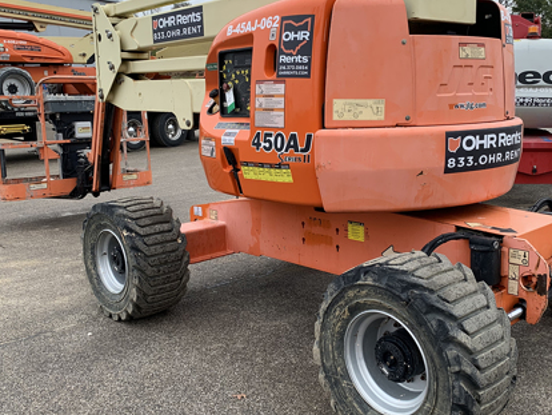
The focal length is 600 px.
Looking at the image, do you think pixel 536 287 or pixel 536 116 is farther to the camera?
pixel 536 116

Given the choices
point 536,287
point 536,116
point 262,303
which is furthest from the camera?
point 536,116

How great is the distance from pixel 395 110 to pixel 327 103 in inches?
14.6

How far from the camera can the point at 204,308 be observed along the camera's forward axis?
4908 mm

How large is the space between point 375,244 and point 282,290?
5.41 feet

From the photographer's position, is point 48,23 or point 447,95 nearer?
point 447,95

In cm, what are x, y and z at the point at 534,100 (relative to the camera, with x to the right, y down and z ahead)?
(321, -133, 722)

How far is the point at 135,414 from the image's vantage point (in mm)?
3357

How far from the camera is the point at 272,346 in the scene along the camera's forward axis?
413cm

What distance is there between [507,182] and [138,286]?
2.64m

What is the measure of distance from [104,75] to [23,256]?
2379 millimetres

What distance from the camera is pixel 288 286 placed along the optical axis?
17.6 feet

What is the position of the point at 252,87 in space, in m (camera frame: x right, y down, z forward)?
(-0.14, -0.74, 3.67)

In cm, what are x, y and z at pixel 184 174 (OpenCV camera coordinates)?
(-190, -70, 1261)

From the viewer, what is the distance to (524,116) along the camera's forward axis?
291 inches

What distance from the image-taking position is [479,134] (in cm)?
328

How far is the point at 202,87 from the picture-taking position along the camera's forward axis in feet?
15.1

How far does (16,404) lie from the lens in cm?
353

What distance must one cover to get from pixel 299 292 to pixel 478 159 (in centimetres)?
232

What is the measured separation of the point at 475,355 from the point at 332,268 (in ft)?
5.48

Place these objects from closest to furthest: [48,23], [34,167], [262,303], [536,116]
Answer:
[262,303], [536,116], [34,167], [48,23]

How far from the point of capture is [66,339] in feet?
14.5

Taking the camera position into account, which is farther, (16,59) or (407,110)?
(16,59)
